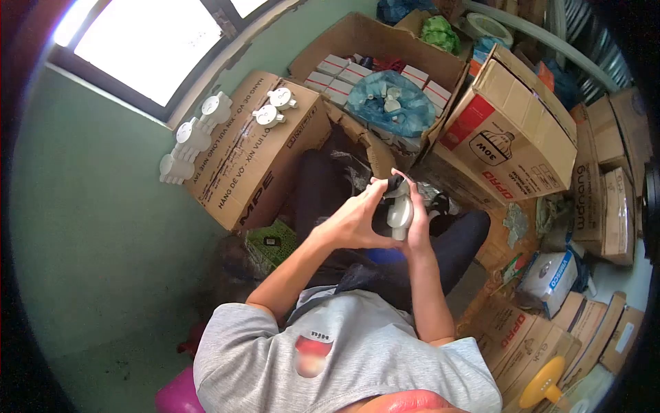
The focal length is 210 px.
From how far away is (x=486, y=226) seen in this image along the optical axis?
557 mm

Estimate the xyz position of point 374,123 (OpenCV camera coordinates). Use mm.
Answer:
(155, -347, 793)

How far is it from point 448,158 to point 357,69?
1.960 feet

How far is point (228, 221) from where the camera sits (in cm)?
56.2

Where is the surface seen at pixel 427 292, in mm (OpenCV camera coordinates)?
(182, 164, 370)

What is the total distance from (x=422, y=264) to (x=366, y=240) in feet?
0.38

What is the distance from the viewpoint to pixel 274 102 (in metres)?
0.54

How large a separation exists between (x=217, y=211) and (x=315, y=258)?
380mm

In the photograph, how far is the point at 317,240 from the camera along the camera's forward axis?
38.4 centimetres

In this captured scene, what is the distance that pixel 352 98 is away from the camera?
774mm

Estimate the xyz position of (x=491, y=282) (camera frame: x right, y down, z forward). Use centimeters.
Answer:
(97.1, 45.6, 100.8)

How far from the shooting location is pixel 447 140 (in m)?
0.68

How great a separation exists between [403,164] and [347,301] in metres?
0.81

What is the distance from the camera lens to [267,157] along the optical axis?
558mm

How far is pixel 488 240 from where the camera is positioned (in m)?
1.00

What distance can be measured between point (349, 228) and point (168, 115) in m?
0.67

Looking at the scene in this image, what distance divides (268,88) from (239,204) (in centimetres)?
37.5

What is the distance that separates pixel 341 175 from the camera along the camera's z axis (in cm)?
109.9
